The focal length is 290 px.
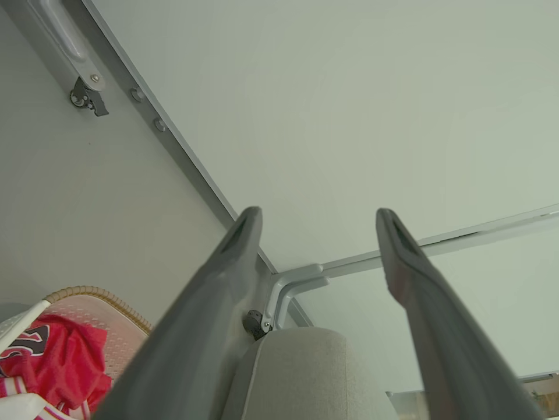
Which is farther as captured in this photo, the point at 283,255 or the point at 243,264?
the point at 283,255

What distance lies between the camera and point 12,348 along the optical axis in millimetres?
333

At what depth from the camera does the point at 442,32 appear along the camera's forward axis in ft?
1.66

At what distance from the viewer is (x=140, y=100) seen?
75.0cm

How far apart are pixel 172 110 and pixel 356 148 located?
45.5 centimetres

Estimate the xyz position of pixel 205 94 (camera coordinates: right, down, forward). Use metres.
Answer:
(-0.169, -0.264, 0.665)

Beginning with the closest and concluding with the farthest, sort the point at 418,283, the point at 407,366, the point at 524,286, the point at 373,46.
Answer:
the point at 418,283 → the point at 373,46 → the point at 524,286 → the point at 407,366

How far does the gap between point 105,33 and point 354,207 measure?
2.332ft

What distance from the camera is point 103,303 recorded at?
1.300 feet

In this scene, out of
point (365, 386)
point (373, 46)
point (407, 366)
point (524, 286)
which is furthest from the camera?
point (407, 366)

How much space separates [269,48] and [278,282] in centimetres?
69.5

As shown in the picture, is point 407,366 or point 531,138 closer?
point 531,138

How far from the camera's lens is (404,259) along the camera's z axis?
78 millimetres

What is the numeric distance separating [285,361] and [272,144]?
510 millimetres

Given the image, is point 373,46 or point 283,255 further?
point 283,255

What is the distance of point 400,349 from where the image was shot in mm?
1160

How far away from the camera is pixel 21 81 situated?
51.2 cm

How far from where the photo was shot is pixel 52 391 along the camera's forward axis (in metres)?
0.36

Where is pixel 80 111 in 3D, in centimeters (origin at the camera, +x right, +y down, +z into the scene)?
(-40.0, -19.9, 59.9)

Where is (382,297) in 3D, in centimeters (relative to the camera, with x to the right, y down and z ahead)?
(36.4, 30.9, 98.4)

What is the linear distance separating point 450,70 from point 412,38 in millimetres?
106

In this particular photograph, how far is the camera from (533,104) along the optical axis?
0.54m

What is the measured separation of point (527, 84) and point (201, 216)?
0.85 metres
